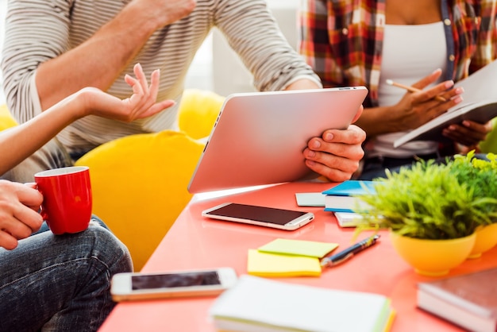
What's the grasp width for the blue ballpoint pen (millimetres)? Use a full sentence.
The blue ballpoint pen is approximately 13 mm in width.
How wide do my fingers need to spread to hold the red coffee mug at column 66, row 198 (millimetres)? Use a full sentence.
Width-wise, the red coffee mug at column 66, row 198 comes in at 77 mm.
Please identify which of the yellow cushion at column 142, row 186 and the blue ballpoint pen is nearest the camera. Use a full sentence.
Checking the yellow cushion at column 142, row 186 against the blue ballpoint pen, the one with less depth is the blue ballpoint pen.
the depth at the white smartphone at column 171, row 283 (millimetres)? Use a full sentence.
Along the camera's viewing axis, the white smartphone at column 171, row 283 is 1032 mm out.
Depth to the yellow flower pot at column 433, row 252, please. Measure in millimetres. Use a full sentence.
The distance from the camera to the yellow flower pot at column 433, row 252 is 1025 mm.
